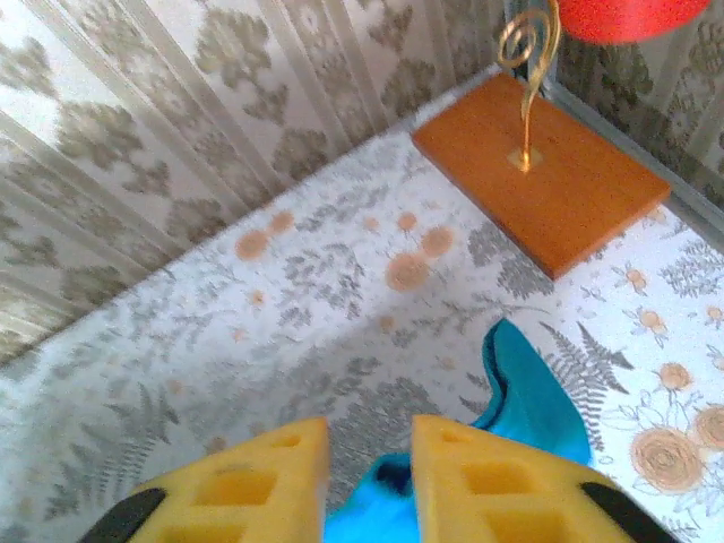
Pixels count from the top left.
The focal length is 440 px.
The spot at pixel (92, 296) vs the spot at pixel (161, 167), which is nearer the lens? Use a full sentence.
Weighing the spot at pixel (92, 296) against the spot at pixel (161, 167) for camera distance, the nearer is the spot at pixel (161, 167).

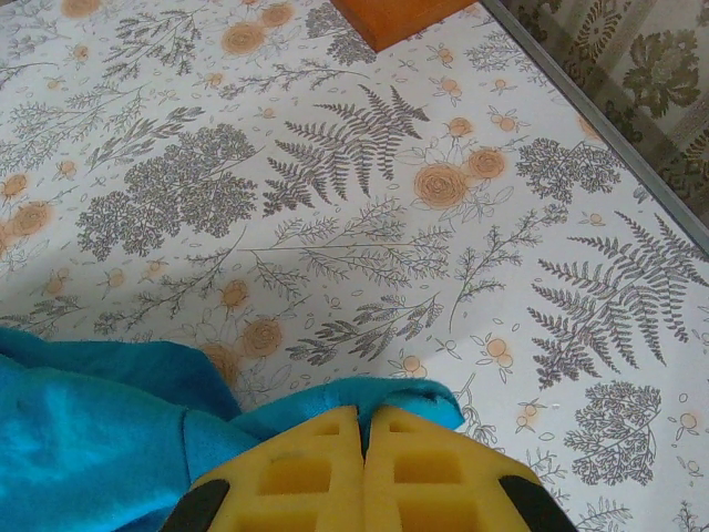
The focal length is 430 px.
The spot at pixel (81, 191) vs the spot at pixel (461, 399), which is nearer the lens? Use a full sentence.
Weighing the spot at pixel (81, 191) against the spot at pixel (461, 399) for camera distance, the nearer is the spot at pixel (461, 399).

